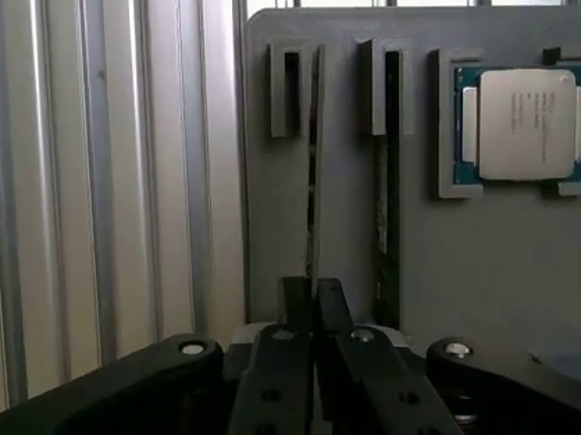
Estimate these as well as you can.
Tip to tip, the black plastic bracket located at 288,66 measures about 3.6 centimetres.
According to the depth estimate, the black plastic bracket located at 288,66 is 21.0 centimetres from the camera.
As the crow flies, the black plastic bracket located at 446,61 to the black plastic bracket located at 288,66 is 5.9 centimetres.
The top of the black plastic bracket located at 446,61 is 1.9 centimetres above the tabletop.
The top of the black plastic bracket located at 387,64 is 3.2 centimetres above the tabletop.
